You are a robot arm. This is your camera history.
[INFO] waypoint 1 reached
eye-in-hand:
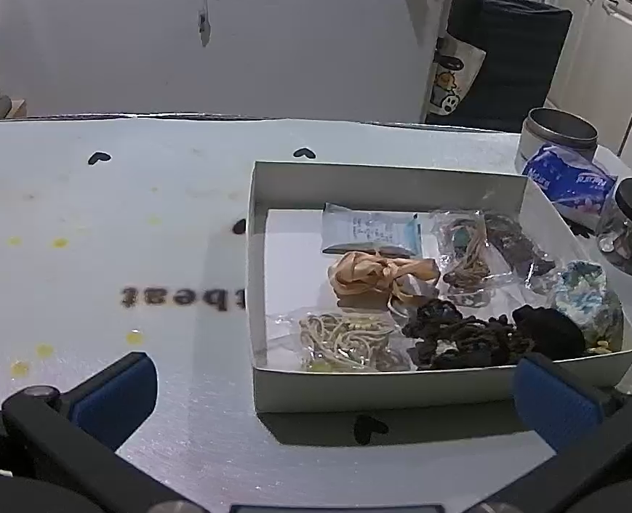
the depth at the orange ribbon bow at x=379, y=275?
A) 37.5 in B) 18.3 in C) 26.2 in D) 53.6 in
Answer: B
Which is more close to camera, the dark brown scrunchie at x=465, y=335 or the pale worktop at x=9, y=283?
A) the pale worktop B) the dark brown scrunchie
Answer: B
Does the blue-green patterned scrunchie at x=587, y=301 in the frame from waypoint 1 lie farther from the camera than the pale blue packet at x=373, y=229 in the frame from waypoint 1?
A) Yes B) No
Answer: B
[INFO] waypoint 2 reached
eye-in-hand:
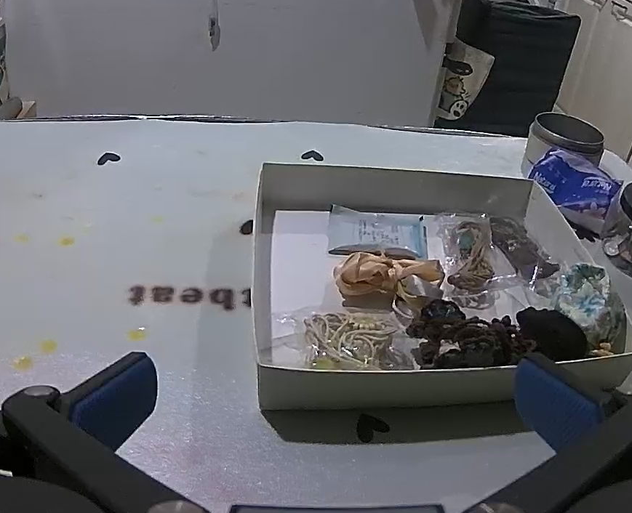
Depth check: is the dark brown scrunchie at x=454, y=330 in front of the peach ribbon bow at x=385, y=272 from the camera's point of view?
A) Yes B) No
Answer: A
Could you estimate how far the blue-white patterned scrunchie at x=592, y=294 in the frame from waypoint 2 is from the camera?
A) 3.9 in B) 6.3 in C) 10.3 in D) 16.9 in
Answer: D
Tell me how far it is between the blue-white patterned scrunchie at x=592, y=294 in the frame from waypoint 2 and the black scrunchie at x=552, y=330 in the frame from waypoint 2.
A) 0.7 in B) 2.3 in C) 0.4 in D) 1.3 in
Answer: B
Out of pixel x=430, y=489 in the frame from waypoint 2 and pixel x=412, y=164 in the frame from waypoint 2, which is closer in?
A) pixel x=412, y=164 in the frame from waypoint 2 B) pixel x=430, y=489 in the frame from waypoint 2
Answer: B
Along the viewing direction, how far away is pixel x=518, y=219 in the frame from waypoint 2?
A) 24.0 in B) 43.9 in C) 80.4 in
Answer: A
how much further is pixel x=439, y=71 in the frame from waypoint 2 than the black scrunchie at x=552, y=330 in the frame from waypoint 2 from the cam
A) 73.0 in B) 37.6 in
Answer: B
